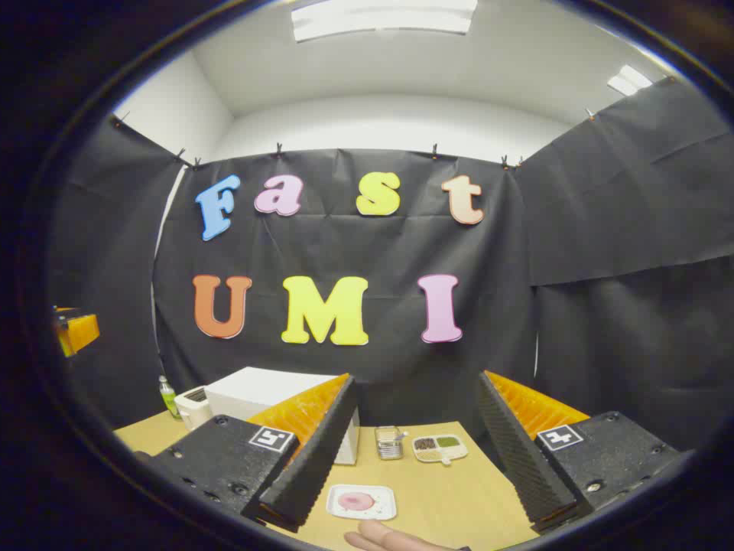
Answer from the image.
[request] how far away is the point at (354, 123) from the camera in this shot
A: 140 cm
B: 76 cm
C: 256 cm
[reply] A: 140 cm
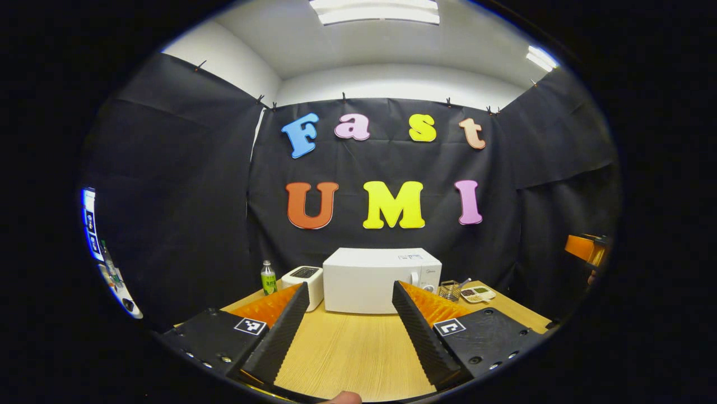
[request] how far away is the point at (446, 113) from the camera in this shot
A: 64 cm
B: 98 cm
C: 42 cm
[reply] B: 98 cm
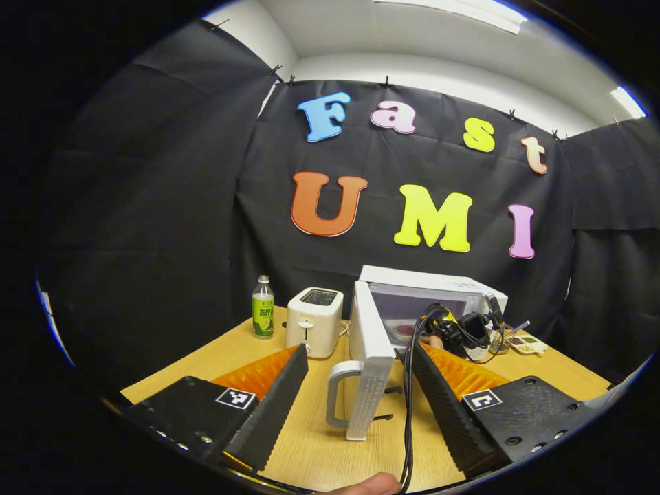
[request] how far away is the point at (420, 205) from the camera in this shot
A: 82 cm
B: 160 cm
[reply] A: 82 cm
